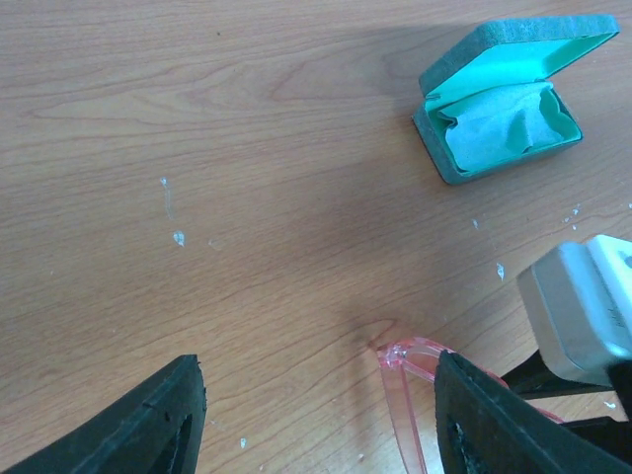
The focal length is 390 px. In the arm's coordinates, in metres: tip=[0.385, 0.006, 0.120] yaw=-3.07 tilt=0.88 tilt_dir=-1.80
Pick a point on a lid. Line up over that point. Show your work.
Lid: at (514, 49)
Spot straight below the gripper: (242, 388)
Offset right in the picture: about 0.150 m
Offset up in the picture: about 0.207 m
Picture right, in the arm's axes = (cos(yaw), sin(yaw)) = (cos(-3.07), sin(-3.07)) = (-0.997, -0.072)
Picture up, in the arm's axes = (-sin(yaw), cos(yaw)) = (0.072, -0.997)
Move = offset right * picture right + offset up * picture up = 0.150 * (-0.997, -0.072) + 0.207 * (0.072, -0.997) = (-0.135, -0.217) m
Target = tip + move = (0.385, 0.006) + (-0.135, -0.217) = (0.250, -0.211) m
Distance to move = sqrt((-0.135)^2 + (-0.217)^2) = 0.256 m
Lined up already (within 0.02 m)? 0.256 >= 0.02, so no
